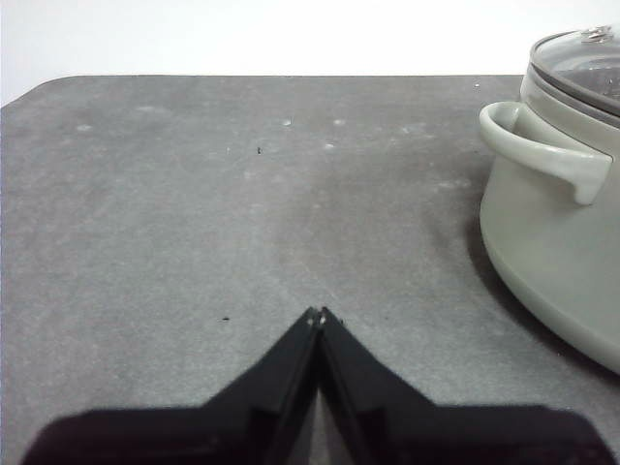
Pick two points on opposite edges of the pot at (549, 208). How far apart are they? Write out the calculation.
Real span ≈ 17.6 cm
Edges: (549, 37), (549, 326)
Apparent span = 326 - 37 = 289 px
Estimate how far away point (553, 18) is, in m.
0.670
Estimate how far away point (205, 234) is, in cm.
34.8
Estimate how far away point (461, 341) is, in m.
0.263
